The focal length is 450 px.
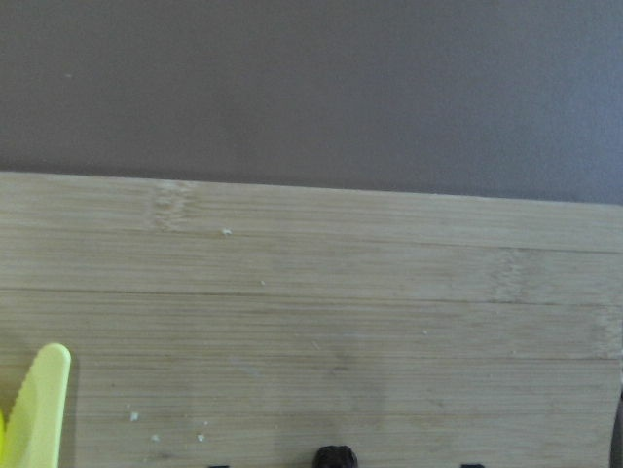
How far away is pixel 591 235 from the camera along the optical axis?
19.7cm

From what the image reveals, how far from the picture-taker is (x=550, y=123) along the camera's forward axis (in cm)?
20.4

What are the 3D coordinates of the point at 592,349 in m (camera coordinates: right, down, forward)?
(0.122, 0.049, 0.196)

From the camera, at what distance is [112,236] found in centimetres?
17.2

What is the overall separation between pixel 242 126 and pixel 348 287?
7.9cm

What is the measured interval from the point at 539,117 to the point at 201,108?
14.8 centimetres

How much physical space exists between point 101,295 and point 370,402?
113mm

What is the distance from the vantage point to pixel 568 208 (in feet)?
0.644

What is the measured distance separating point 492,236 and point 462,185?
2.5 centimetres

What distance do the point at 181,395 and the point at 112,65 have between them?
0.132m

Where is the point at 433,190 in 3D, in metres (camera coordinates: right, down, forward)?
(0.053, -0.020, 0.197)

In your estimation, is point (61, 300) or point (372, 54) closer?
point (61, 300)

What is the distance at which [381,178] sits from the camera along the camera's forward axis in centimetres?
19.4

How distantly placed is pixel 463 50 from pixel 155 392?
0.627 ft

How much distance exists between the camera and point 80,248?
170 millimetres

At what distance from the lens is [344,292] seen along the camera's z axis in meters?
0.183

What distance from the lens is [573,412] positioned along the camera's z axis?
194mm

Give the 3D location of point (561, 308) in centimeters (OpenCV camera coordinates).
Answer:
(10.7, 3.1, 19.5)

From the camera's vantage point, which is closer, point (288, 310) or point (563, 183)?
point (288, 310)

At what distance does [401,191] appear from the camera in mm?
195
